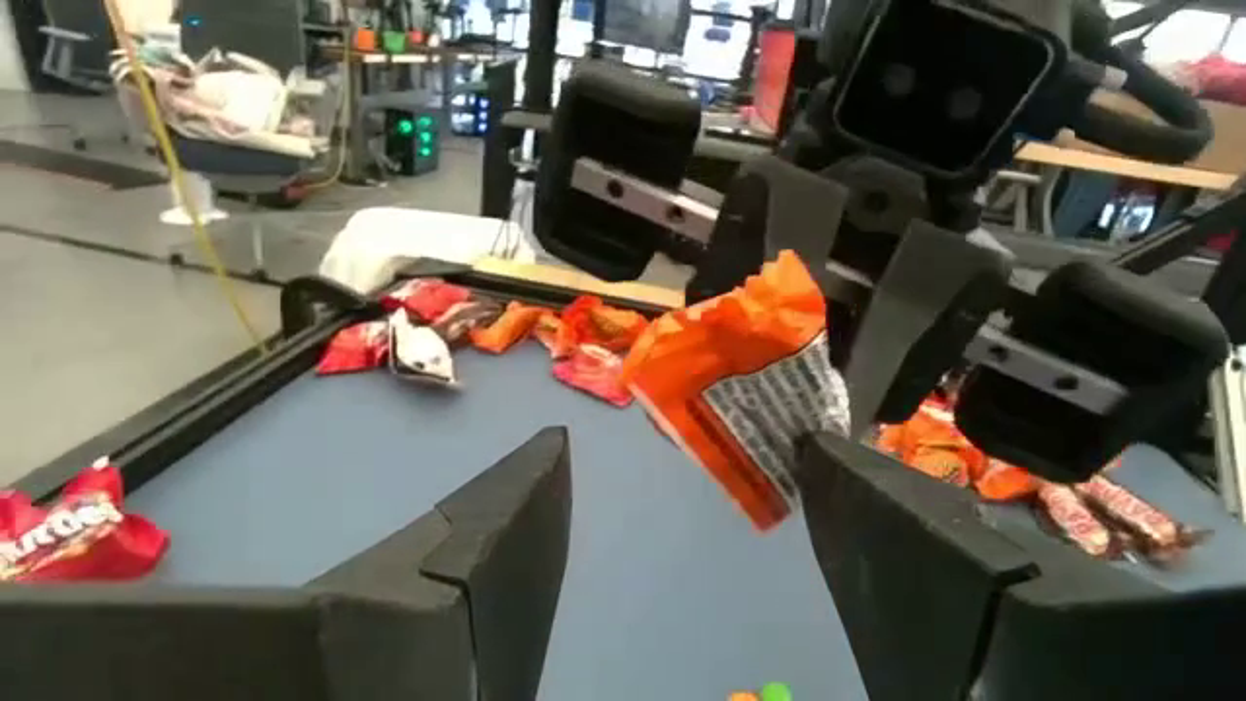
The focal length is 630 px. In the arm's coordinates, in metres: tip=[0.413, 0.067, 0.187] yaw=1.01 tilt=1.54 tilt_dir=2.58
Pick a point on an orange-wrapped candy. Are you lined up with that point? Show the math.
Orange-wrapped candy: at (732, 380)
Where the gripper would land if lowered vertically: (686, 466)
Error right in the picture ~ 0.005 m
Error up in the picture ~ 0.001 m
Picture right, in the arm's axes = (cos(yaw), sin(yaw)) = (cos(1.01), sin(1.01)) = (0.532, 0.847)
Picture up, in the arm's axes = (-sin(yaw), cos(yaw)) = (-0.847, 0.532)
Move = error right * picture right + error up * picture up = 0.005 * (0.532, 0.847) + 0.001 * (-0.847, 0.532) = (0.002, 0.005) m
Target = tip + move = (0.413, 0.067) + (0.002, 0.005) = (0.415, 0.072) m
Length of the move = sqrt(0.002**2 + 0.005**2) = 0.005 m
Lined up (within 0.02 m)? 0.005 < 0.02, so yes
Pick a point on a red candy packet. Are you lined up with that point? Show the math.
Red candy packet: at (357, 349)
Where the gripper would land if lowered vertically: (686, 466)
Error right in the picture ~ -0.209 m
Error up in the picture ~ 0.365 m
Picture right, in the arm's axes = (cos(yaw), sin(yaw)) = (cos(1.01), sin(1.01)) = (0.532, 0.847)
Picture up, in the arm's axes = (-sin(yaw), cos(yaw)) = (-0.847, 0.532)
Move = error right * picture right + error up * picture up = -0.209 * (0.532, 0.847) + 0.365 * (-0.847, 0.532) = (-0.420, 0.017) m
Target = tip + move = (0.413, 0.067) + (-0.420, 0.017) = (-0.007, 0.084) m
Length of the move = sqrt((-0.420)**2 + 0.017**2) = 0.420 m
Lined up (within 0.02 m)? 0.420 >= 0.02, so no
